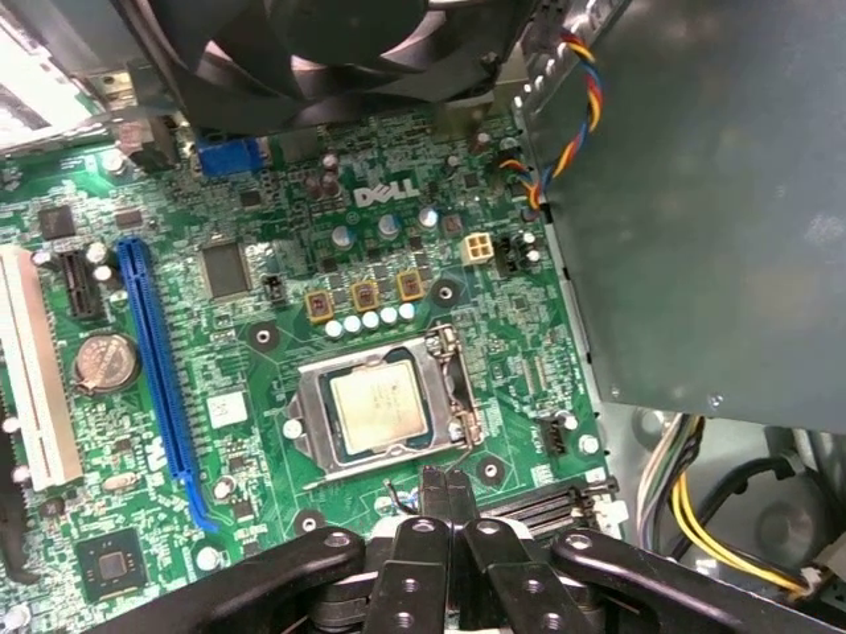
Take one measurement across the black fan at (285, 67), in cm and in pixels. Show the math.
Actual span ≈ 9.5 cm
Edges: (156, 67), (499, 67)
Span in the image = 499 - 156 = 343 px
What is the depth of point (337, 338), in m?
0.209
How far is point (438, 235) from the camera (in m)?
0.219
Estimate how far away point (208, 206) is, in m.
0.207
